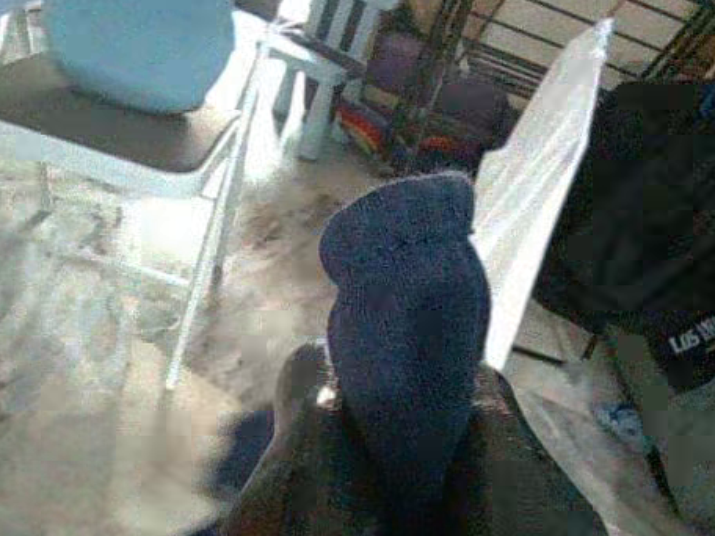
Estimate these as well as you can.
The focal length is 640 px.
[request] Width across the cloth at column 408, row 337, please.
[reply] roughly 0.6 inches
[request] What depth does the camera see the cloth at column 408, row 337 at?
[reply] roughly 2.5 inches
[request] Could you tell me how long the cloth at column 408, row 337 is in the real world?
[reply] roughly 1.3 inches
